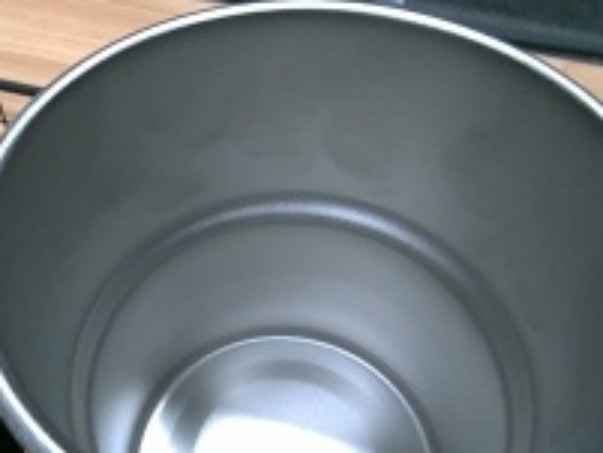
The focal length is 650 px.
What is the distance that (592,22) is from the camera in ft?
4.833

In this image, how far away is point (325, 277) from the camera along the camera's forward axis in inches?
4.55

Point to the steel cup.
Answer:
(331, 301)

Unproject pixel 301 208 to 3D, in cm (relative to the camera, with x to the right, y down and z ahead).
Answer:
(0.0, -0.3, 10.8)

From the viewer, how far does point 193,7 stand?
1.130ft

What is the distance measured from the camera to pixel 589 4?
1513 mm

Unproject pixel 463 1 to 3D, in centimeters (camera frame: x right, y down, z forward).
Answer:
(35.5, -49.8, 148.8)

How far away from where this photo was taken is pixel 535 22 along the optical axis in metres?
1.459

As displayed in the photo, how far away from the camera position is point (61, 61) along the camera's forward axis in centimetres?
31.2

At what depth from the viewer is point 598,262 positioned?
84 mm

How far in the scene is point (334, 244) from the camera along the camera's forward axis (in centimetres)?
11.2
